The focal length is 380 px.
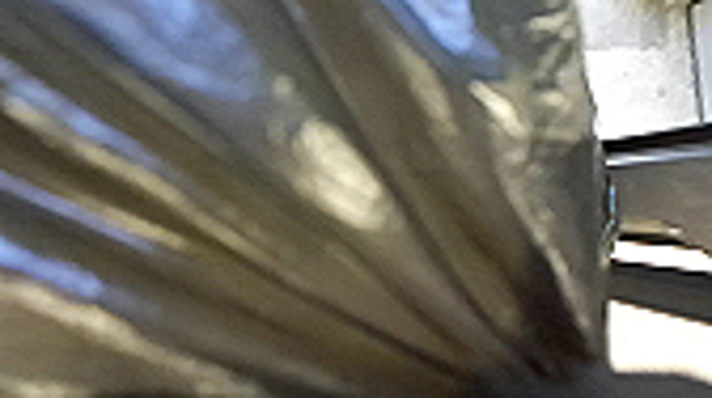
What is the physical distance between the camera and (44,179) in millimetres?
83

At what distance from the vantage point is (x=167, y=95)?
0.09 metres

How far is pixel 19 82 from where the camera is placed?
0.264ft

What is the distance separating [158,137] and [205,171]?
13 mm

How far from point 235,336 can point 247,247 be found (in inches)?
0.84

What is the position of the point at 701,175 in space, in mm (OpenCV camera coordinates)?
(154, -11, 171)

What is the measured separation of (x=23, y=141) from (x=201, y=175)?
0.04 metres

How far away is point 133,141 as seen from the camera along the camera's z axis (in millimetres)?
86

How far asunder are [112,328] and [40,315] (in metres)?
0.01

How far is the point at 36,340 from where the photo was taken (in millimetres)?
81

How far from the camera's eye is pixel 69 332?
3.29 inches

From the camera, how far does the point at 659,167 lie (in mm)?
183

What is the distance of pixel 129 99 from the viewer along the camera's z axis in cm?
8.6

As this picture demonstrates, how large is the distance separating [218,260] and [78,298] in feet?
0.10

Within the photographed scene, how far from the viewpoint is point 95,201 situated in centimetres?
8.5

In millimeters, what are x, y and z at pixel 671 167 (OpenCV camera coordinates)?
(147, -15, 179)

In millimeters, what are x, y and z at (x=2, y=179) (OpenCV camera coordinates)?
(-71, -4, 77)
